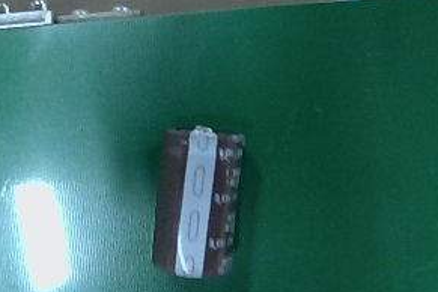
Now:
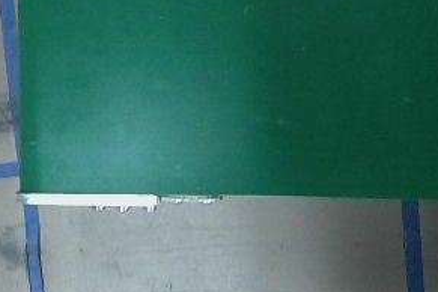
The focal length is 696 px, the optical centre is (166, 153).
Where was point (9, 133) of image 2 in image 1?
out of view
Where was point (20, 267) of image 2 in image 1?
out of view
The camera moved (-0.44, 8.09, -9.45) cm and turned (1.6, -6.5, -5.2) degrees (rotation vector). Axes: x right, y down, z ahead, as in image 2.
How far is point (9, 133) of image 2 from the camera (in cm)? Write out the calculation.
Match in image 1: out of view, so can't triangulate
Depth by eye: about 46.0 cm
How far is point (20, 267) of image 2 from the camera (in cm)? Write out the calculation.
Match in image 1: out of view, so can't triangulate
Depth by eye: about 46.4 cm
